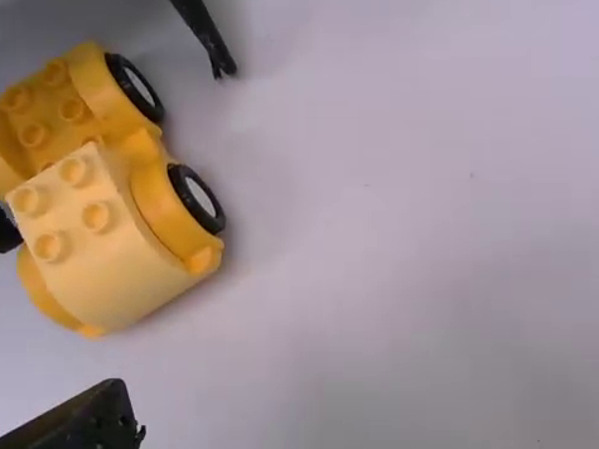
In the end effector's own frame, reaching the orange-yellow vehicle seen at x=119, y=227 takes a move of 7.4 centimetres left, 1.0 centimetres up and 5.7 centimetres forward.
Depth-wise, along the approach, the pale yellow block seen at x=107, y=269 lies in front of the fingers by 5.2 centimetres.
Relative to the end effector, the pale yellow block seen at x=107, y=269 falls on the left.
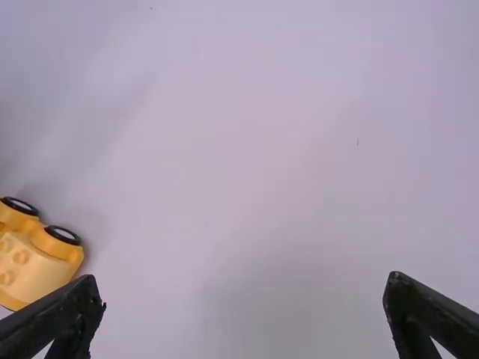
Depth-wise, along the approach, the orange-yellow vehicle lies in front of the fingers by 8.9 centimetres.
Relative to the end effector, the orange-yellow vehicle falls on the left.
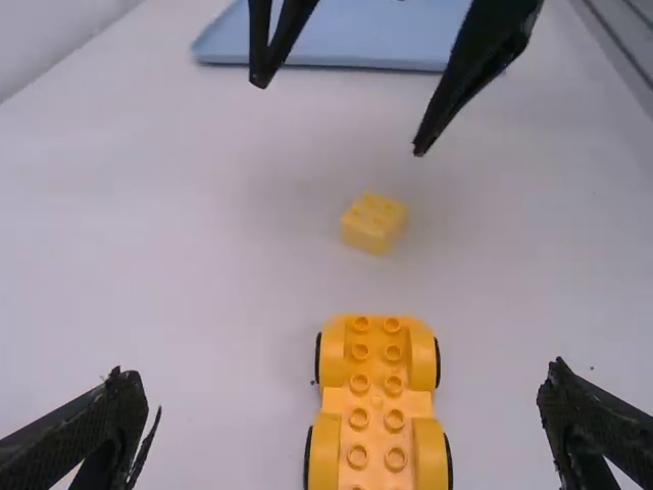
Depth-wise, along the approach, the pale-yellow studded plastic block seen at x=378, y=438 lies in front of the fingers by 4.8 centimetres.
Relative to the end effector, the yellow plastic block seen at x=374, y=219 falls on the right.
